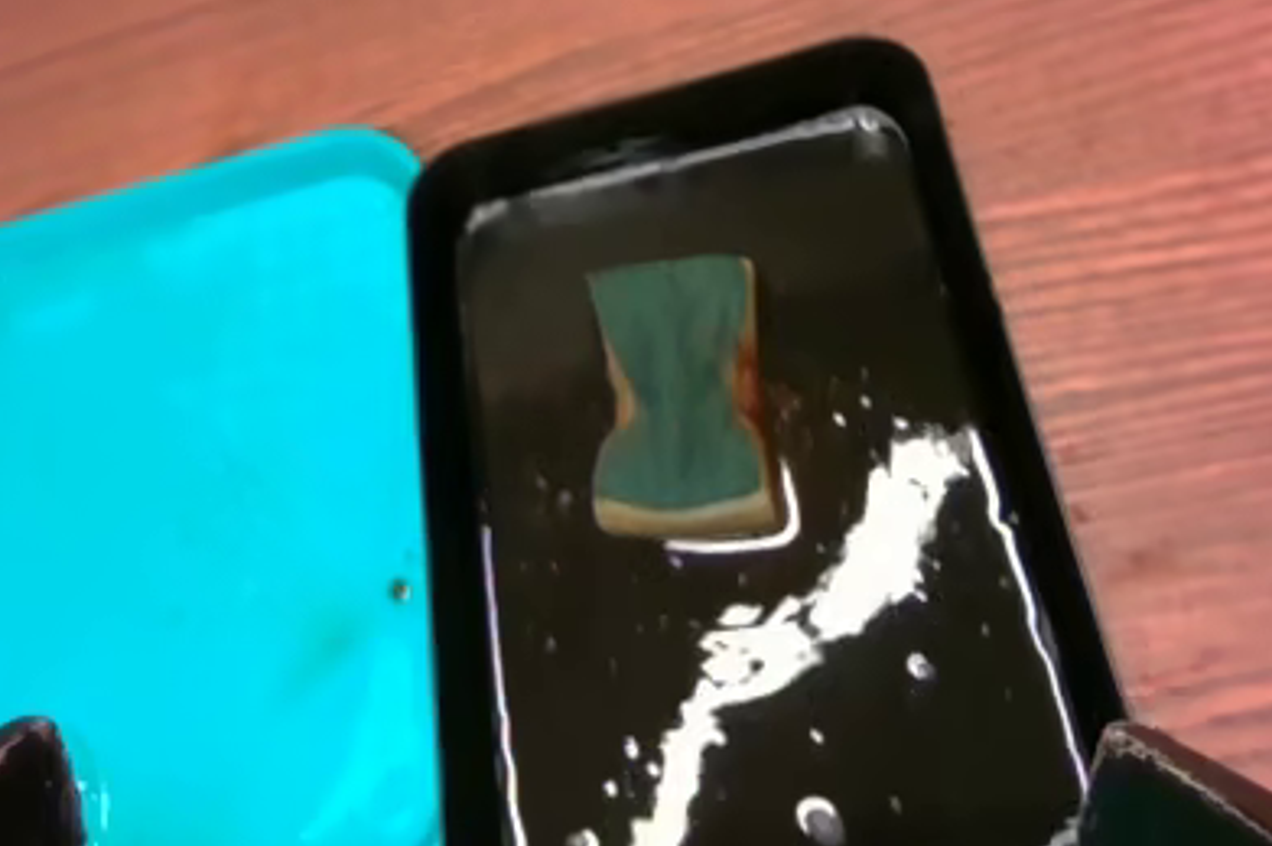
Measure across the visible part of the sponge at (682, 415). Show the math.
Physical size ≈ 9.4 cm
Edges: (680, 258), (685, 538)
Apparent size = √((685 - 680)² + (538 - 258)²) = 280 px
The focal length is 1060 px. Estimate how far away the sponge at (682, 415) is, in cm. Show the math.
Depth = focal length · physical size / apparent size = 1060 · 9.4 / 280 = 35.6 cm
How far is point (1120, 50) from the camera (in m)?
0.38
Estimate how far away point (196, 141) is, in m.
0.49
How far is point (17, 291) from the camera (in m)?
0.48
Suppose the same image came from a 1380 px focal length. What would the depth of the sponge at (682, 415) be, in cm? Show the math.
Depth = focal length · physical size / apparent size = 1380 · 9.4 / 280 = 46.3 cm
